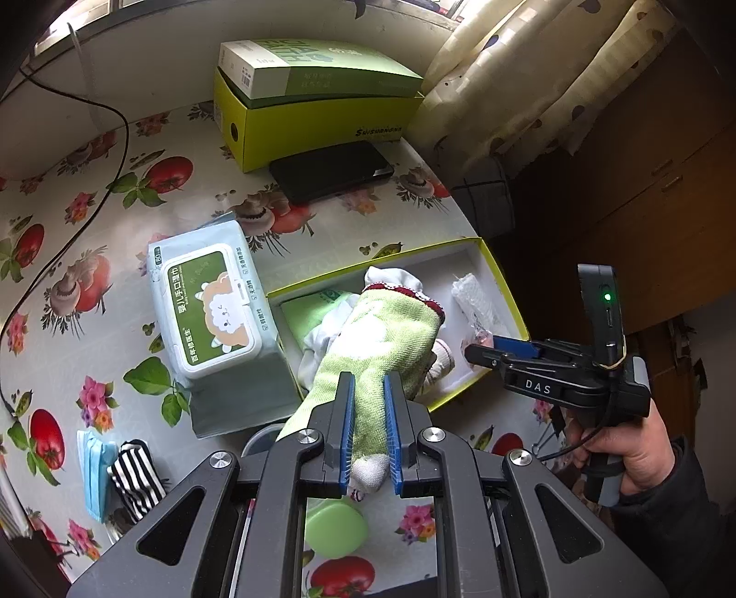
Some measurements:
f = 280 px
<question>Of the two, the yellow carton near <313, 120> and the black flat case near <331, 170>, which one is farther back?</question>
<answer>black flat case</answer>
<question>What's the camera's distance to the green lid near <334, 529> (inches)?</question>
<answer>6.5</answer>
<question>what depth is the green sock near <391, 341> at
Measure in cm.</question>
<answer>13.8</answer>
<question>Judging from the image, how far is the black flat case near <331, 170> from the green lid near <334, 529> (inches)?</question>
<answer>15.2</answer>
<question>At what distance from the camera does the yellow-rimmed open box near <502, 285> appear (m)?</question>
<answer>0.346</answer>
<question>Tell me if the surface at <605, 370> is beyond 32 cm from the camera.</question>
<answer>nope</answer>
